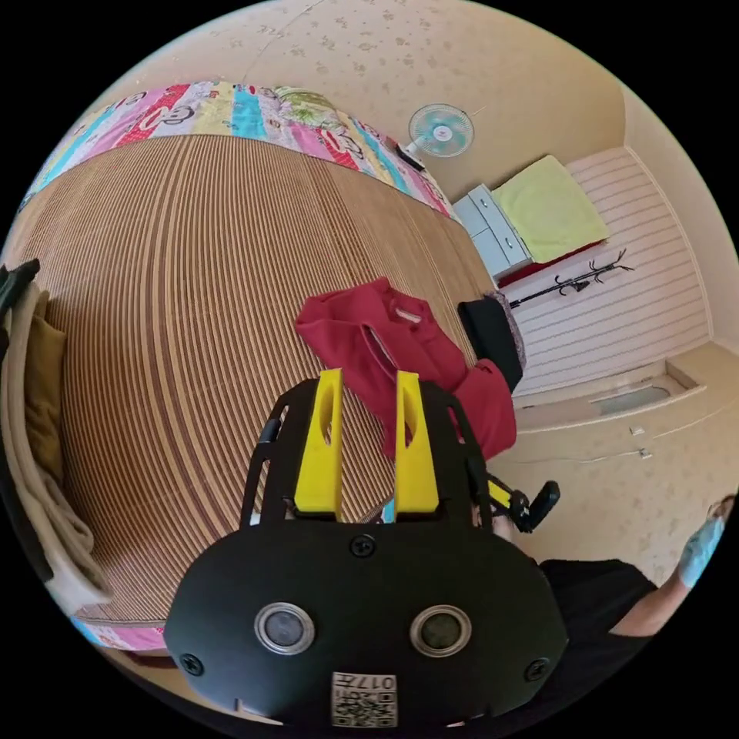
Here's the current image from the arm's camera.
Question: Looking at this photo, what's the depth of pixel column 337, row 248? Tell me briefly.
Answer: Pixel column 337, row 248 sits about 0.386 m away.

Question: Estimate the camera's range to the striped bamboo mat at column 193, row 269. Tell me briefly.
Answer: Looks like 0.208 m.

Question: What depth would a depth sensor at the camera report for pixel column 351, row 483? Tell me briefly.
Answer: It's 0.284 m away.

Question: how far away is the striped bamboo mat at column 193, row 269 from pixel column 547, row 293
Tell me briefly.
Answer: Estimated: 2.840 m.

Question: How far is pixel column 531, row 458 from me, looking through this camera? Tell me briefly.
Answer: Estimated at 1.314 m.

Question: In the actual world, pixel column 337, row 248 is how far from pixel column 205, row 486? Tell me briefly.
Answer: approx 0.445 m

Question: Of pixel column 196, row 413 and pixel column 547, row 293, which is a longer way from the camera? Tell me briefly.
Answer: Pixel column 547, row 293.

